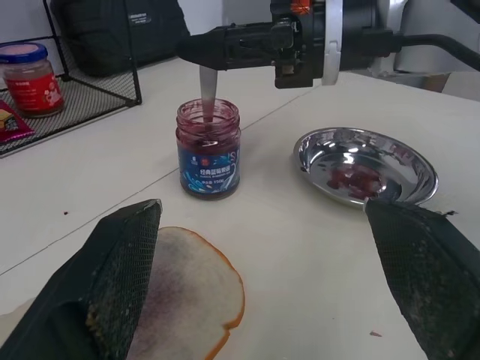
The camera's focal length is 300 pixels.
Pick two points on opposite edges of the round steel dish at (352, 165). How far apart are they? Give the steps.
Physical size ≈ 13.6 cm
Opposite edges: (294, 147), (435, 191)
Size in pixels = √((435 - 294)² + (191 - 147)²) = 148 px
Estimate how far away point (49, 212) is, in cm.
25.6
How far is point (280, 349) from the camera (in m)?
0.17
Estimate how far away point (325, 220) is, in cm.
26.4
